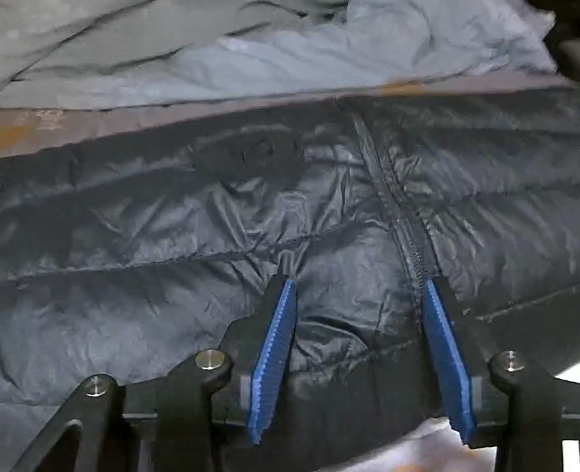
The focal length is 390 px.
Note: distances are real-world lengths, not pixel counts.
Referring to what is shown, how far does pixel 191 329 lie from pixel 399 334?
64 millimetres

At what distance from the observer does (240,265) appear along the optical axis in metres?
0.131

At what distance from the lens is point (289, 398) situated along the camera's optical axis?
10.6cm

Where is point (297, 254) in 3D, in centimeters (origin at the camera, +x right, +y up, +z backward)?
(0.2, -0.6, -13.2)

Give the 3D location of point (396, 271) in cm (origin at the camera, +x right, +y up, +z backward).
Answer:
(3.4, -1.2, -12.2)

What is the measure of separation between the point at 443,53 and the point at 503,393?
23.09 inches

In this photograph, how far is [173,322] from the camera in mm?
119

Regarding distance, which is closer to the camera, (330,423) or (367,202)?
(330,423)

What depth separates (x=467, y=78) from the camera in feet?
1.697

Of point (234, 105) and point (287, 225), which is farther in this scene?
point (234, 105)

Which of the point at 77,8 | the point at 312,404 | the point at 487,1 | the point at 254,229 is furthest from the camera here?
the point at 487,1

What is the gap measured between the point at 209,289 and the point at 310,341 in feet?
0.120

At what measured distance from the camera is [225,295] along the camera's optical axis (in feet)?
0.408

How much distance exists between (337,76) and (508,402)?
18.11 inches

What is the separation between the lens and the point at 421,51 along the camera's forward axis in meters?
0.501

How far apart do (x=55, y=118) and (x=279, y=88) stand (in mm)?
293

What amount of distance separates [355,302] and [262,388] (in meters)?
0.050

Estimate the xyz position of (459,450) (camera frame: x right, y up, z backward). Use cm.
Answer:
(6.6, -9.3, -13.6)

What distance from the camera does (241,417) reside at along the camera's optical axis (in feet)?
0.229

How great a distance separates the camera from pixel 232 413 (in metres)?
0.071

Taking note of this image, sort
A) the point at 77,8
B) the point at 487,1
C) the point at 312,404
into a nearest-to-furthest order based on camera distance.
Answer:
the point at 312,404 → the point at 77,8 → the point at 487,1

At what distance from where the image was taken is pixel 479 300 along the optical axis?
12.3cm

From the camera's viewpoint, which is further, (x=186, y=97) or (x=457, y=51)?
(x=457, y=51)
